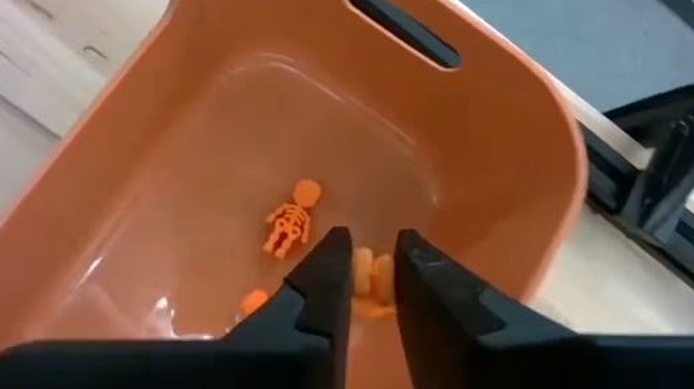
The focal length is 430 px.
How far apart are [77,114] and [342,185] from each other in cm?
11.9

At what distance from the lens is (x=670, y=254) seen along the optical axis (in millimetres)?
198

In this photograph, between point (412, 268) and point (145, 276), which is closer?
point (412, 268)

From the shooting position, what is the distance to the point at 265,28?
0.174 m

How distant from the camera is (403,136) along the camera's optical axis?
0.630 ft

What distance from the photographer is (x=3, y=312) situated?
0.153 metres

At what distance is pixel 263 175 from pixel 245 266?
0.039 meters

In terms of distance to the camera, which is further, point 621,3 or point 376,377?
point 621,3

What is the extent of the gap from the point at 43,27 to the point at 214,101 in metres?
0.083

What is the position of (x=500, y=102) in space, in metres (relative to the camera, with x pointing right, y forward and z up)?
(0.049, 0.137, 0.029)

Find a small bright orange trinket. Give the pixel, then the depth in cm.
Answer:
(372, 279), 10.7 cm

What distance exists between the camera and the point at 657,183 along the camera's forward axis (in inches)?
7.33

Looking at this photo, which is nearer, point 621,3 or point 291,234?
point 291,234

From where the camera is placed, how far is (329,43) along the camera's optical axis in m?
0.169

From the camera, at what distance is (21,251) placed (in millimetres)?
142

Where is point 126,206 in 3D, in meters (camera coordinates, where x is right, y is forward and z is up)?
(-0.091, 0.176, -0.005)

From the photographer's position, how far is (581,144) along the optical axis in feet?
0.408

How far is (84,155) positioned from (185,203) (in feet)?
0.153
